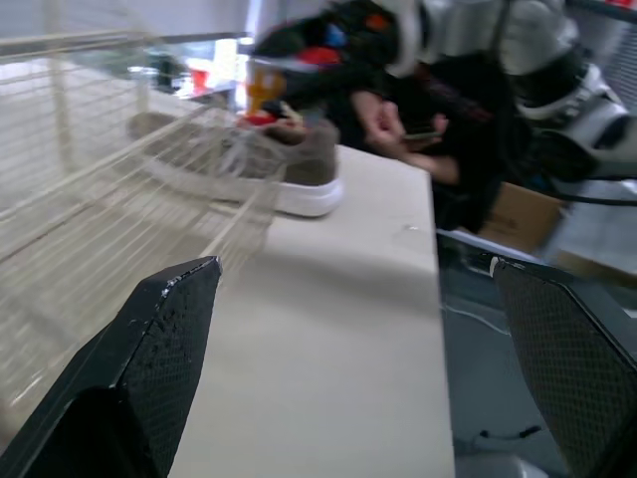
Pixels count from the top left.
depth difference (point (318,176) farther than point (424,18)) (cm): 17.3
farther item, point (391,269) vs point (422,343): point (391,269)
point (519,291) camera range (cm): 8.9
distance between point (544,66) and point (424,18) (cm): 10.3
